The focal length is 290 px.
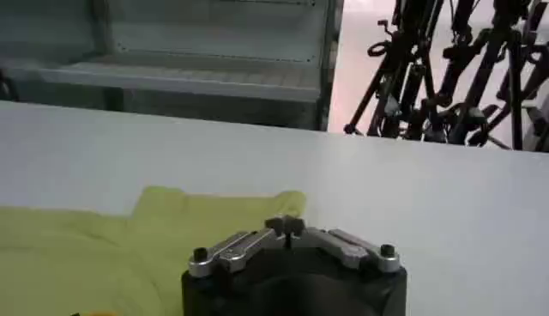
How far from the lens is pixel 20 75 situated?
2.841ft

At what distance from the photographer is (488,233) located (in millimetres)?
234

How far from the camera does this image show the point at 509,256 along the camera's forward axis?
0.21 meters

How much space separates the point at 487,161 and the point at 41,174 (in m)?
0.50

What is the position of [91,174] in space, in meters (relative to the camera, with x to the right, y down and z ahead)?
(-0.189, 0.012, 0.286)

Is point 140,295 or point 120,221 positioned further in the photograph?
point 120,221

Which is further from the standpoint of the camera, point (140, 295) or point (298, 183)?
point (298, 183)

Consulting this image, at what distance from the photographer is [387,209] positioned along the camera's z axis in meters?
0.26

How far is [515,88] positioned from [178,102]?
1263 mm

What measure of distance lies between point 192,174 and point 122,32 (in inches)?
46.81

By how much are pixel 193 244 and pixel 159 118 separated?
270 millimetres

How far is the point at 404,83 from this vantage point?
90.0 centimetres

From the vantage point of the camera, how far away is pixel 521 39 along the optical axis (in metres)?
0.83

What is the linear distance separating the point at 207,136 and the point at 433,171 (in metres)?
0.28

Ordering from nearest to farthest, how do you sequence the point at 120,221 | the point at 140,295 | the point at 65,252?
the point at 140,295 → the point at 65,252 → the point at 120,221

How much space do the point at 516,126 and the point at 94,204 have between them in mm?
1215

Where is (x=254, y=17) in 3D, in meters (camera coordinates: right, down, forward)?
(-0.090, -0.556, 1.082)

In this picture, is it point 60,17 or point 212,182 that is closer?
point 212,182

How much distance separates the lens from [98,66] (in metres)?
1.00

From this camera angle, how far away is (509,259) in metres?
0.21

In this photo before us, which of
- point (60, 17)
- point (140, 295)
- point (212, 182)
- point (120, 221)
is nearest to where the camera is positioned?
point (140, 295)

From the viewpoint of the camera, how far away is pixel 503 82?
3.196 feet

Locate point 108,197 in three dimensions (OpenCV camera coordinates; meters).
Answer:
(-0.153, 0.031, 0.255)
